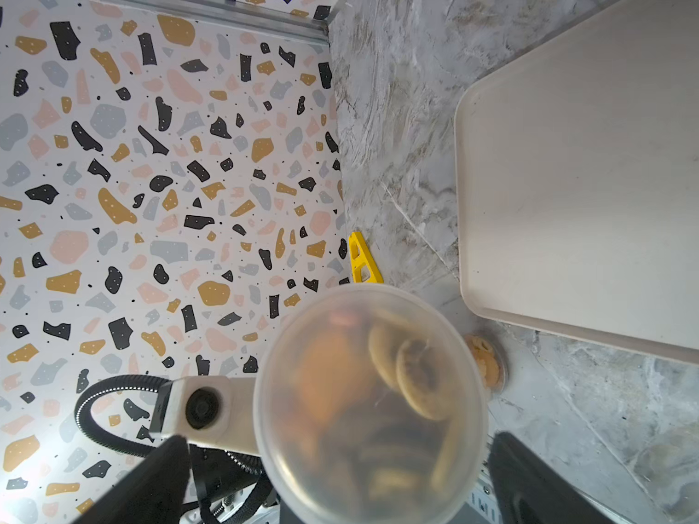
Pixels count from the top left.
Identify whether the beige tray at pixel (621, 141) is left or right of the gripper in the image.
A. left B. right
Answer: B.
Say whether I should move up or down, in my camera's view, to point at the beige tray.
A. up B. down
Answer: A.
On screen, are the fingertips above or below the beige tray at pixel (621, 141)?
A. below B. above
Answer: A.
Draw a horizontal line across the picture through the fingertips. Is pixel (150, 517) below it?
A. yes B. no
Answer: A.
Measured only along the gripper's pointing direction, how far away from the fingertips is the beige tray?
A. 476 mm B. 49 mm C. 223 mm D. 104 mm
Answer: C.
